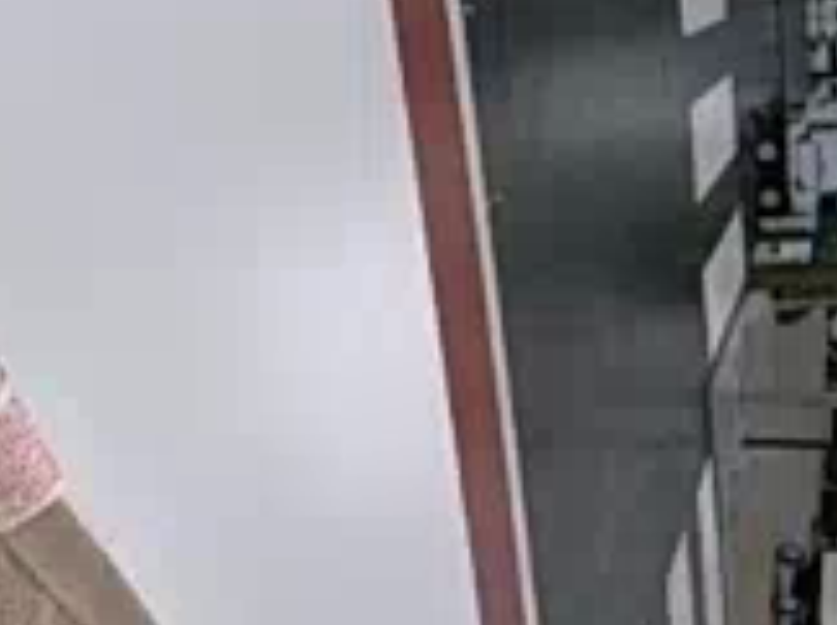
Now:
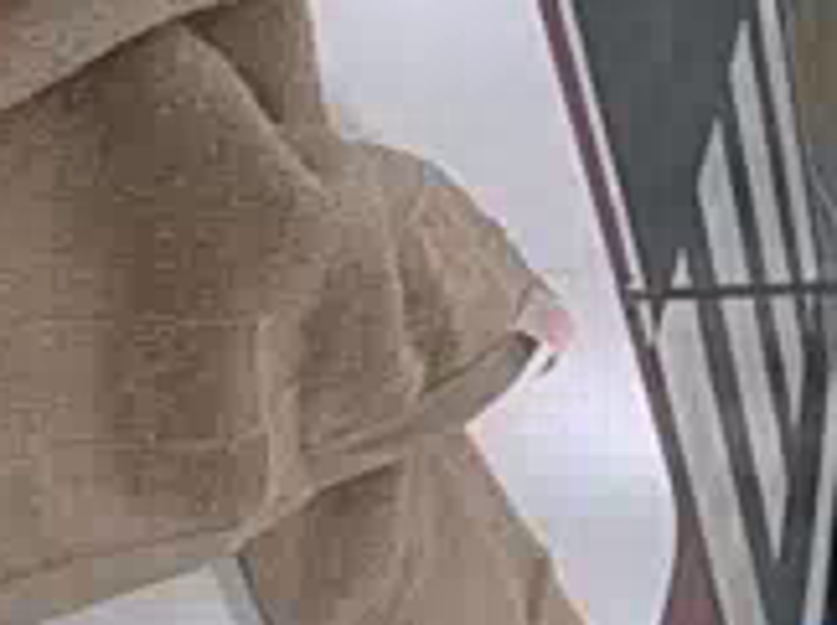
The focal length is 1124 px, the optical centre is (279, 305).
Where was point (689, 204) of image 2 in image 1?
out of view
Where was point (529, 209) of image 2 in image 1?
out of view
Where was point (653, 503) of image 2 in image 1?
out of view
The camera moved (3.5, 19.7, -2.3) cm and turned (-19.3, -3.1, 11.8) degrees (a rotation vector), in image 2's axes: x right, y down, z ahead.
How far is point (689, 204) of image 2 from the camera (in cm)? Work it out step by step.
Same point in image 1: out of view, so can't triangulate
Estimated depth ≈ 431.4 cm
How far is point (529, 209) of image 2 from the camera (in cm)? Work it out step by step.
Same point in image 1: out of view, so can't triangulate
Estimated depth ≈ 55.8 cm
